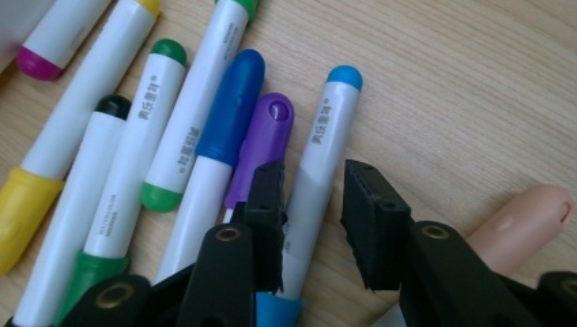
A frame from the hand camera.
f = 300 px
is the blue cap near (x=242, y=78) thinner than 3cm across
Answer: yes
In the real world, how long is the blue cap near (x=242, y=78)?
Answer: about 4.6cm
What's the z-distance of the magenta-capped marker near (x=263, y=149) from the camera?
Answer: about 10.9cm
